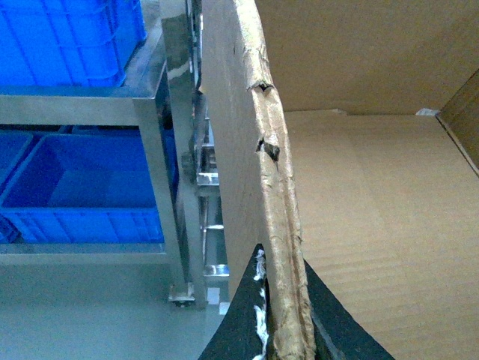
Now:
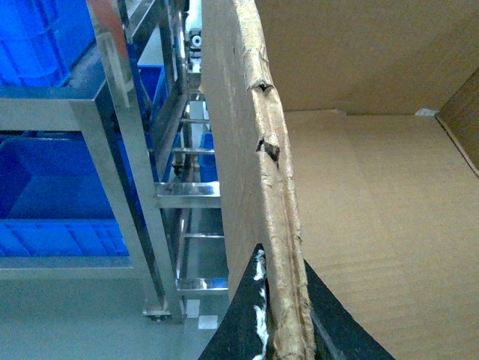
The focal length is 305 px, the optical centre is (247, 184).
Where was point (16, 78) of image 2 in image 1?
[85, 79]
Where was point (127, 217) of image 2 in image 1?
[167, 205]
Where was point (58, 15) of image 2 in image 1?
[118, 24]
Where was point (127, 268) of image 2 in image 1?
[160, 254]
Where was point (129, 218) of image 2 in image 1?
[169, 206]
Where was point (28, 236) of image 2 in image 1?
[72, 224]
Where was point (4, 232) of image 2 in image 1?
[50, 219]
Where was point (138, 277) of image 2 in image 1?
[169, 262]
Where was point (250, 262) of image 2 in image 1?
on the gripper
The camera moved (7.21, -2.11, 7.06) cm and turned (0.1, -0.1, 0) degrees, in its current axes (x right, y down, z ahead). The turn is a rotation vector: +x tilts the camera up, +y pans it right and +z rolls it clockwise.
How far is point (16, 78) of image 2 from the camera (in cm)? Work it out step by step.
Match in image 1: (85, 79)
Lens distortion: small
With the camera's turn undone = (85, 79) rotated by (-0.1, 0.1, 0) degrees = (86, 80)
Disparity in x = 86 - 16 = 70 px
Pixels from centre = 86 - 247 = -161 px
Depth = (focal length × move right - pixels from centre × move ahead) / disparity = (305 × 7.21 - (-161) × 7.06) / 70 = (2199.05 - (-1136.66)) / 70 = 3335.71 / 70 = 47.7 cm
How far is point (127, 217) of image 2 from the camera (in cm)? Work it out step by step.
Match in image 1: (167, 205)
Lens distortion: small
With the camera's turn undone = (167, 205) rotated by (-0.1, 0.1, 0) degrees = (168, 206)
Disparity in x = 168 - 127 = 41 px
Pixels from centre = 168 - 247 = -79 px
Depth = (focal length × move right - pixels from centre × move ahead) / disparity = (305 × 7.21 - (-79) × 7.06) / 41 = (2199.05 - (-557.74)) / 41 = 2756.79 / 41 = 67.2 cm
